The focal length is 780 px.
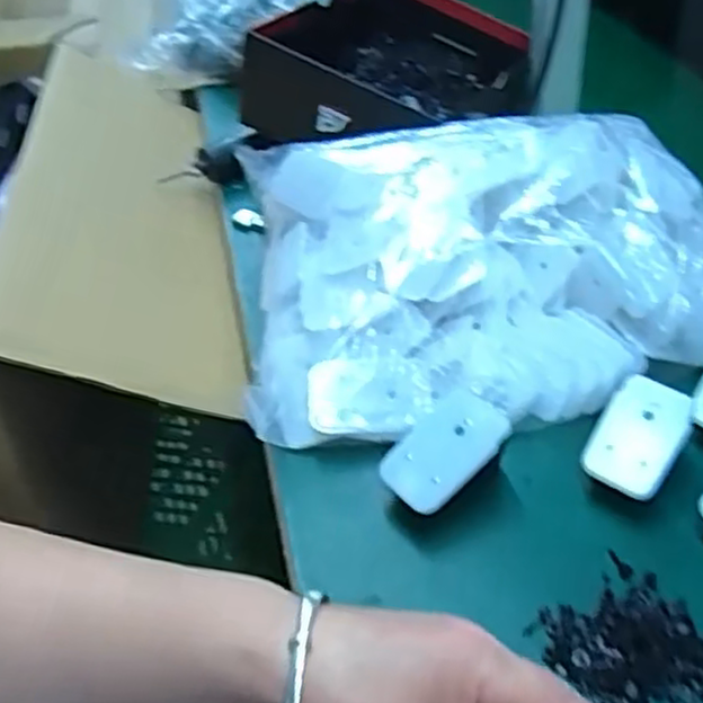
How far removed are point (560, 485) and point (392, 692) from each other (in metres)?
0.199

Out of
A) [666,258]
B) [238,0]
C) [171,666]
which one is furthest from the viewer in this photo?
[238,0]

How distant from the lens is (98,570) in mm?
348

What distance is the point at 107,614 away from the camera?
327 mm

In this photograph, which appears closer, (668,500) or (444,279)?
(668,500)

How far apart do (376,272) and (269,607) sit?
0.239 meters

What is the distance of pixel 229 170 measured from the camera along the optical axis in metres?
0.714

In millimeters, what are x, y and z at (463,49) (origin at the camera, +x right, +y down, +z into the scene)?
(115, -317, 789)

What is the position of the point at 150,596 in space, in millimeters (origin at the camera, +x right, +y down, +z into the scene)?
(-74, 92, 329)

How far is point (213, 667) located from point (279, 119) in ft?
1.628

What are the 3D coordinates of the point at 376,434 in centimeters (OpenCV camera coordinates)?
(1.7, 4.7, 47.1)

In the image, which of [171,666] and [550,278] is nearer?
[171,666]

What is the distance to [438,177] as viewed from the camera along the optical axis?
1.748 feet

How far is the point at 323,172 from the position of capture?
1.897 ft

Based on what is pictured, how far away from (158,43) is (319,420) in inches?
23.70

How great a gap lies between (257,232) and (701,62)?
89.8 cm

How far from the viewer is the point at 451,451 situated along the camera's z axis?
431 millimetres

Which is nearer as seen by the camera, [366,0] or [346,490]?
[346,490]

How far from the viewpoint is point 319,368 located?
48.3 cm

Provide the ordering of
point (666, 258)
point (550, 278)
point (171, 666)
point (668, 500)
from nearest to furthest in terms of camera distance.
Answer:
point (171, 666) → point (668, 500) → point (666, 258) → point (550, 278)

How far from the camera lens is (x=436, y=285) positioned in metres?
0.496

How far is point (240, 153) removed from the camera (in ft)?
2.087

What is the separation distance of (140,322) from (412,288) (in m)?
0.532
